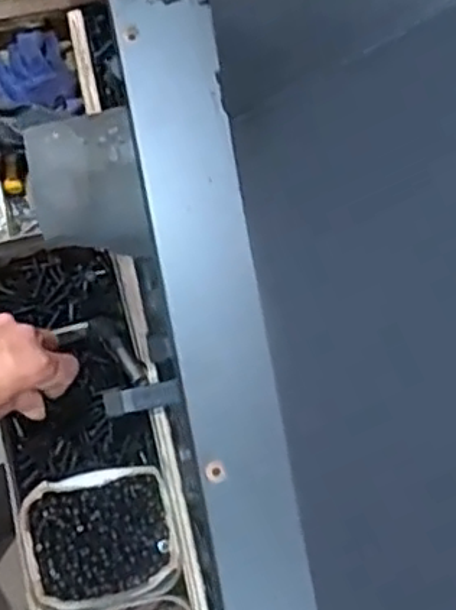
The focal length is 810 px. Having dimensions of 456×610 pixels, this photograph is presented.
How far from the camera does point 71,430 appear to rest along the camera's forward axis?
2.314ft

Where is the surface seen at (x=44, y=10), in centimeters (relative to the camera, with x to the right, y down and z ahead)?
(-19.3, -30.8, 82.0)

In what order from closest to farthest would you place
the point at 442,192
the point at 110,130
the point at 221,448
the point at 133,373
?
1. the point at 221,448
2. the point at 110,130
3. the point at 442,192
4. the point at 133,373

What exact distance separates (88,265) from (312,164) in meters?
0.28

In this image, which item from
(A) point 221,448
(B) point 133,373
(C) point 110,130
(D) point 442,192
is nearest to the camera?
(A) point 221,448

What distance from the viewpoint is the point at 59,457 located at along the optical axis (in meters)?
0.70

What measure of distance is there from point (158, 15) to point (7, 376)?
275 millimetres

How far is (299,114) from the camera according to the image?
52.7 centimetres

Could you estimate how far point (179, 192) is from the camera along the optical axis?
1.496 ft

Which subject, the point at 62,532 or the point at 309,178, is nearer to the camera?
the point at 309,178

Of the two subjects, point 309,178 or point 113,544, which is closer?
point 309,178

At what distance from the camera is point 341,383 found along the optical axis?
23.89 inches

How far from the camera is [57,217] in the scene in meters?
0.50

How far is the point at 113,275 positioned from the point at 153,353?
0.305ft

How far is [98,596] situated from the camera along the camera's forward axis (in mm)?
672

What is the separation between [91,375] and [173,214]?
0.988ft

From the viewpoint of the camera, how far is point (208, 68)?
1.536ft

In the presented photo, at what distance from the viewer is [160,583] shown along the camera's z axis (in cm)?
67.0

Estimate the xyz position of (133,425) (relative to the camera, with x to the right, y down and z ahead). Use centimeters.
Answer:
(-8.3, 10.5, 71.1)

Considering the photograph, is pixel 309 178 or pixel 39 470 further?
pixel 39 470

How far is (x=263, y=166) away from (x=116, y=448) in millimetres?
300

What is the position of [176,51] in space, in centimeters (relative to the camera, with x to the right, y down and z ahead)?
(-3.0, -15.0, 47.0)

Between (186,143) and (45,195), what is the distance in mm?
103
